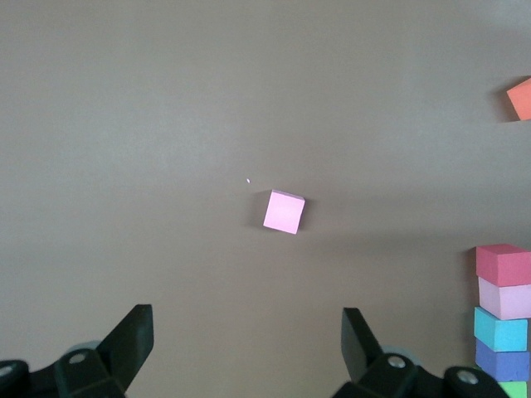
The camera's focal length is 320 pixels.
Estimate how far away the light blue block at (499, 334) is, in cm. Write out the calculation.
Actual size ≈ 6.0 cm
Opposite edges: (495, 351), (503, 320)
Size in pixels = √((503 - 495)² + (351 - 320)²) = 32 px
Depth = focal length · actual size / size in pixels = 320 · 6.0 / 32 = 60.0 cm
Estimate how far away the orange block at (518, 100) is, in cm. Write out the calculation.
Actual size ≈ 5.8 cm
Opposite edges: (518, 84), (518, 117)
Size in pixels = 117 - 84 = 33 px
Depth = focal length · actual size / size in pixels = 320 · 5.8 / 33 = 56.2 cm
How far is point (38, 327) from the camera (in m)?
0.660
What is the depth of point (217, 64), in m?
0.594
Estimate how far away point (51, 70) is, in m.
0.600
